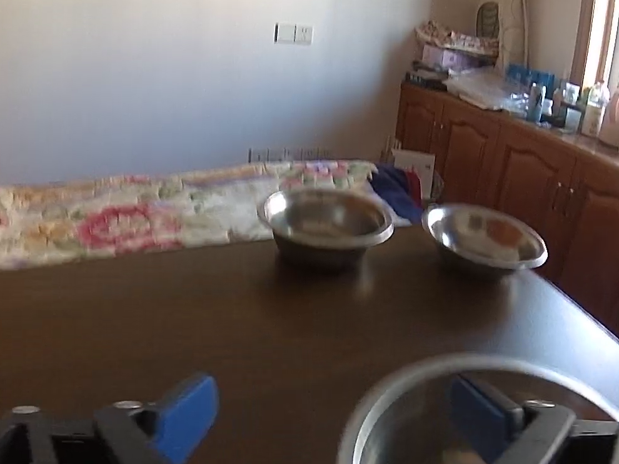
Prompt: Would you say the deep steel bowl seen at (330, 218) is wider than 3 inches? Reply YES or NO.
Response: YES

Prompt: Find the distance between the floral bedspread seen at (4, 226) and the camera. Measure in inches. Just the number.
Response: 38.1

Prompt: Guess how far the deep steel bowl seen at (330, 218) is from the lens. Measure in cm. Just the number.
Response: 48.8

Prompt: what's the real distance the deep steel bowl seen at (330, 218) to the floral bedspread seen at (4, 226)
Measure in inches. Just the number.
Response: 38.4

